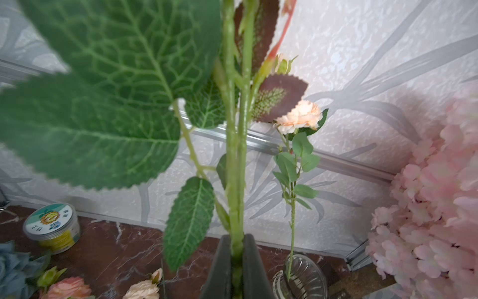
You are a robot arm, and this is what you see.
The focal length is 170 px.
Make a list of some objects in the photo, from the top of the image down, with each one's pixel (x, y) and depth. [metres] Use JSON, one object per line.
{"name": "peach artificial rose", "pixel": [306, 113], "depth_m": 0.258}
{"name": "pink artificial flower", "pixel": [424, 149], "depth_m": 0.369}
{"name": "pink artificial flower", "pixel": [382, 215], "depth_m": 0.403}
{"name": "pink artificial flower", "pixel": [420, 215], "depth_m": 0.326}
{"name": "pink artificial flower", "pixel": [420, 236], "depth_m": 0.314}
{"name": "pink artificial flower", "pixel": [382, 262], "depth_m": 0.358}
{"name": "pink artificial flower", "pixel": [427, 264], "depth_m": 0.268}
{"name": "clear glass vase", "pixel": [307, 281], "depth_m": 0.378}

